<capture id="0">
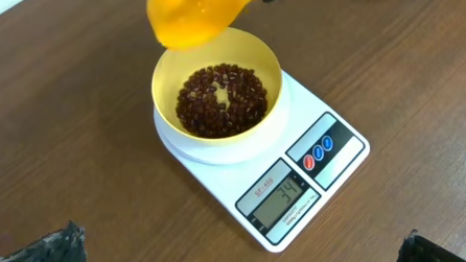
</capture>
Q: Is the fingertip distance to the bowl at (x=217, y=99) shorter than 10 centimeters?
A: No
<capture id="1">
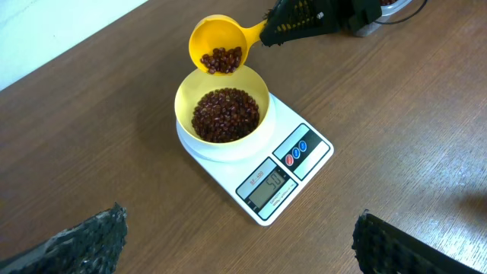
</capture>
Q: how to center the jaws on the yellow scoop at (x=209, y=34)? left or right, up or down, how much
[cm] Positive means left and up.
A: (+3.7, +5.5)
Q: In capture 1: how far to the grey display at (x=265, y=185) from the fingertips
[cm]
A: 23.9
